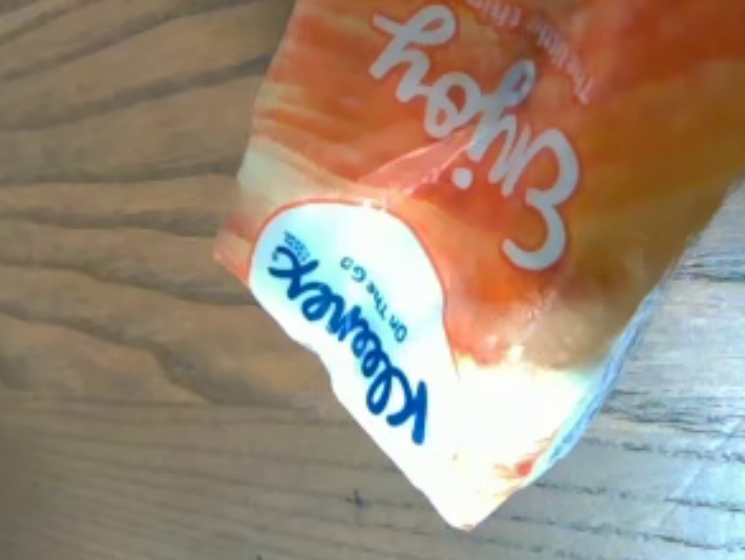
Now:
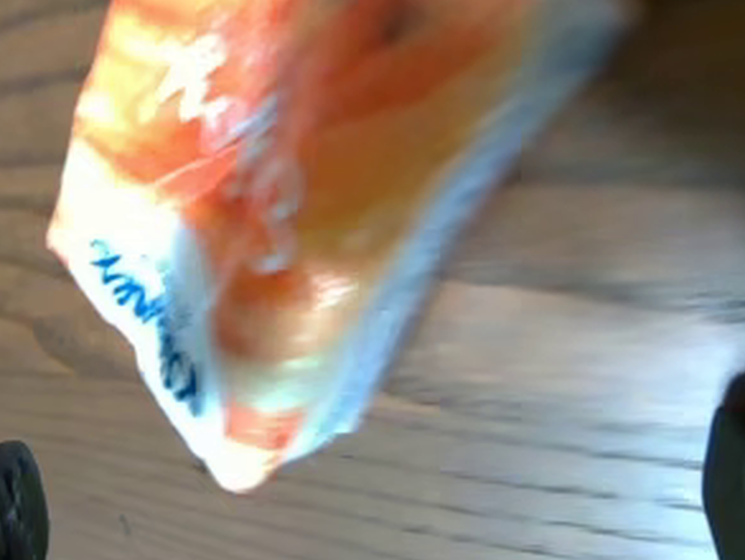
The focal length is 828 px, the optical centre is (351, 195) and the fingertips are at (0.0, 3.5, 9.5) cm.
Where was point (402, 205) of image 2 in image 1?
[722, 174]
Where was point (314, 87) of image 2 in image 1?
[597, 46]
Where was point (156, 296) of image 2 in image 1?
[355, 307]
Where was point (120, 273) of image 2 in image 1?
[314, 283]
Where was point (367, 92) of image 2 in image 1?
[677, 45]
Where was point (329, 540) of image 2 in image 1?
out of view
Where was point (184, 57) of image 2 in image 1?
[404, 30]
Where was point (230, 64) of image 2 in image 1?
[463, 35]
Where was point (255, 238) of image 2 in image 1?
[502, 229]
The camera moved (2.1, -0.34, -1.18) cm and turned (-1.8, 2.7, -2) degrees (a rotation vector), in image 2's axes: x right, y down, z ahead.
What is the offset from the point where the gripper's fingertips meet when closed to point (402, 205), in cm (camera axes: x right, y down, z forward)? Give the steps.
Match in image 1: (722, 174)
Lens distortion: small
Without the rotation = (722, 174) rotated by (1.8, -2.7, 2) degrees = (677, 161)
Disparity in x = 677 - 402 = 275 px
Pixels from centre = 677 - 351 = 326 px
Depth = (focal length * move right - pixels from centre * move ahead) / disparity = (828 * 2.1 - 326 * (-1.18)) / 275 = (1738.8 - (-384.68)) / 275 = 2123.48 / 275 = 7.7 cm
Right of the camera = (x - centre x) * depth / focal length = (402 - 351) * 7.7 / 828 = 0.5 cm
Down from the camera = (y - centre y) * depth / focal length = (205 - 195) * 7.7 / 828 = 0.1 cm
Offset = (right, down, depth) - fingertips = (0.5, 0.1, 7.7) - (0.0, 3.5, 9.5) = (0.5, -3.4, -1.8) cm
Between the fingers? no
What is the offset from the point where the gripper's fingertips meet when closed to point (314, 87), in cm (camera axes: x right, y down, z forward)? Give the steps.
Match in image 1: (597, 46)
Lens distortion: small
Without the rotation = (597, 46) rotated by (1.8, -2.7, 2) degrees = (562, 29)
Disparity in x = 562 - 314 = 248 px
Pixels from centre = 562 - 351 = 211 px
Depth = (focal length * move right - pixels from centre * move ahead) / disparity = (828 * 2.1 - 211 * (-1.18)) / 248 = (1738.8 - (-248.98)) / 248 = 1987.78 / 248 = 8.0 cm
Right of the camera = (x - centre x) * depth / focal length = (314 - 351) * 8.0 / 828 = -0.4 cm
Down from the camera = (y - centre y) * depth / focal length = (87 - 195) * 8.0 / 828 = -1.0 cm
Offset = (right, down, depth) - fingertips = (-0.4, -1.0, 8.0) - (0.0, 3.5, 9.5) = (-0.4, -4.5, -1.5) cm
Between the fingers? no
